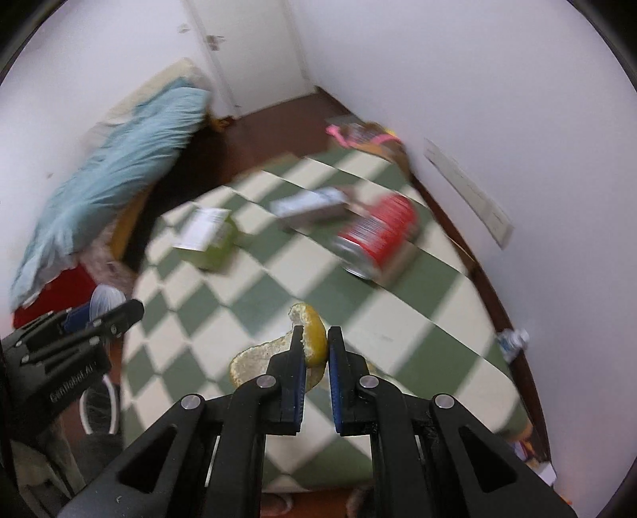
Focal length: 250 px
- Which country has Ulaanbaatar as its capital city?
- Mongolia
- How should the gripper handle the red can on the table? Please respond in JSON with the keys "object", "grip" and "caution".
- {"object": "red can", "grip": "close the jaws gently around the middle of the body", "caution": "avoid squeezing hard, as thin metal may dent, and keep it steady in case it is open"}
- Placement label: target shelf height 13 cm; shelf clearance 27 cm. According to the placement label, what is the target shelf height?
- 13 cm
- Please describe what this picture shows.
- A black two-jawed gripper is positioned over a table with a green and white checked surface holding several small items, in a room with white walls, a door and a bed.
- Is the red drink can seen at (378, 239) further back in the scene than the small white-blue carton seen at (309, 207)? Reply YES or NO.
- NO
